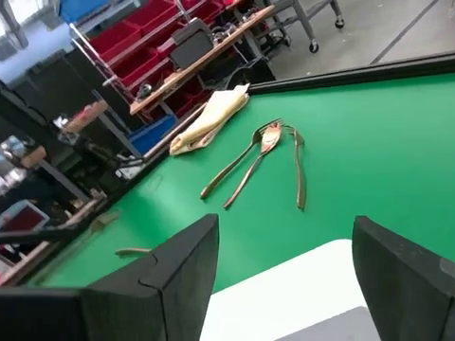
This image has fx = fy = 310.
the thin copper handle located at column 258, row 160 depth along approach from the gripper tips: 332 millimetres.
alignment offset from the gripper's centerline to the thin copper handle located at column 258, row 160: Left by 8 millimetres / down by 87 millimetres.
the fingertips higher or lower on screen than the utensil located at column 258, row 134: Lower.
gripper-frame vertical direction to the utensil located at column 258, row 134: Down.
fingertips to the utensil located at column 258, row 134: 395 millimetres.
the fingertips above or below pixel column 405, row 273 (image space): Above.
